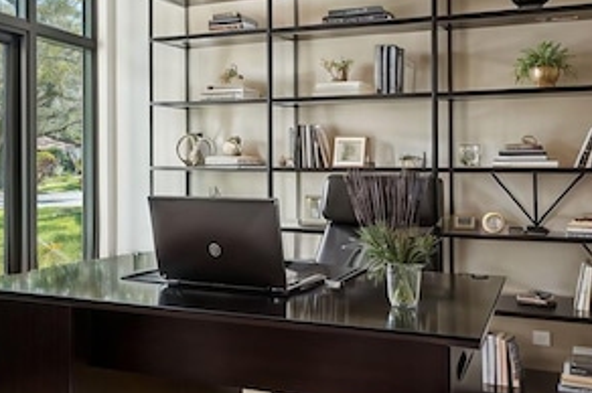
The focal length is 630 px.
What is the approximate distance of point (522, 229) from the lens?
321 centimetres

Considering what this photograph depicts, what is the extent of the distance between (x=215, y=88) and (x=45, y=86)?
3.54 ft

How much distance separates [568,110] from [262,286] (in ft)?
6.93

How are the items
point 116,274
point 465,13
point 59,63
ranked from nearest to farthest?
1. point 116,274
2. point 465,13
3. point 59,63

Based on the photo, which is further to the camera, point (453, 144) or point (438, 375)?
point (453, 144)

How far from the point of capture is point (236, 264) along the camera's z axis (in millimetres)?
1861

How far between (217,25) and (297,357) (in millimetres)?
2469

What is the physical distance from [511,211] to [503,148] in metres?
0.35

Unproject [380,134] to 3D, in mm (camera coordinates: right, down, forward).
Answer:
(473, -356, 3582)

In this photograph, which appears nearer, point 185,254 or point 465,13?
point 185,254

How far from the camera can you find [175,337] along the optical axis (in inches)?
75.4

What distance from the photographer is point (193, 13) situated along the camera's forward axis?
4.10 metres

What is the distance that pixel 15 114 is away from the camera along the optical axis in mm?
3630

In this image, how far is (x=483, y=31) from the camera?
131 inches

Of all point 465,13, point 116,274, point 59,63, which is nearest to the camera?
point 116,274

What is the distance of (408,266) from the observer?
5.76 ft

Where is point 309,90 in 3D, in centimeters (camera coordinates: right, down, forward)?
(7, -64, 375)

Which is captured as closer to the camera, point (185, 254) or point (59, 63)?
point (185, 254)

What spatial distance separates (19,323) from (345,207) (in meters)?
1.51

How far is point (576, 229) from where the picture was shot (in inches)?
118

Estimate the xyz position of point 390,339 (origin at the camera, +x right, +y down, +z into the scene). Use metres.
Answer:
(0.24, 0.36, 1.65)

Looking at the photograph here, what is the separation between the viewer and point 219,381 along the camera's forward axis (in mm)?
1889

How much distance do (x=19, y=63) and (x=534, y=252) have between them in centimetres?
307
